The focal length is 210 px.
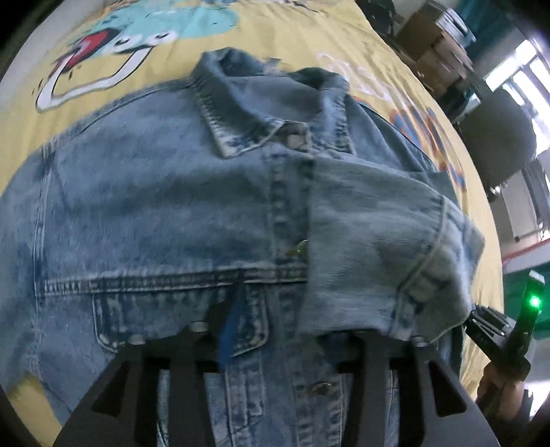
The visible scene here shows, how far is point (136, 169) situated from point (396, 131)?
0.311m

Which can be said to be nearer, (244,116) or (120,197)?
(120,197)

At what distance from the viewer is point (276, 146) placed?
170mm

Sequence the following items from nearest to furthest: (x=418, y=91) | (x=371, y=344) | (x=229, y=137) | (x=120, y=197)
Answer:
(x=371, y=344) < (x=120, y=197) < (x=229, y=137) < (x=418, y=91)

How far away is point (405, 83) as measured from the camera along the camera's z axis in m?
0.394

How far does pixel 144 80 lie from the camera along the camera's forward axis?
0.565 ft

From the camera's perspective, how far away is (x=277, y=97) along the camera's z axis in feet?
0.643

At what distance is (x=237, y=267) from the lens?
0.481 ft

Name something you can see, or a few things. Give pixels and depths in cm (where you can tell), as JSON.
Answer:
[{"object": "denim jacket", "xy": [165, 206], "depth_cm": 14.1}, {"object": "sleeve", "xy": [384, 247]}, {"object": "yellow sheet", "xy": [275, 38]}]

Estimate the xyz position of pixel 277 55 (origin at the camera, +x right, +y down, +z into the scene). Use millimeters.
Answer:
(3, -275, 248)

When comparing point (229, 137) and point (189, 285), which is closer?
point (189, 285)

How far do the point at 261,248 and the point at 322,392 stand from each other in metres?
0.136

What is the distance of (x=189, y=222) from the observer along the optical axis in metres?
0.144

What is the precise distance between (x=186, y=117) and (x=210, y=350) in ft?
0.608

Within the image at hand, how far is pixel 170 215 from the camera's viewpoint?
141 millimetres

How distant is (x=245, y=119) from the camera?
6.51 inches

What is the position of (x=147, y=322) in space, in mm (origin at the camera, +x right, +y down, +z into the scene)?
(-90, 65, 119)

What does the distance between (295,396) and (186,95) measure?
297 mm
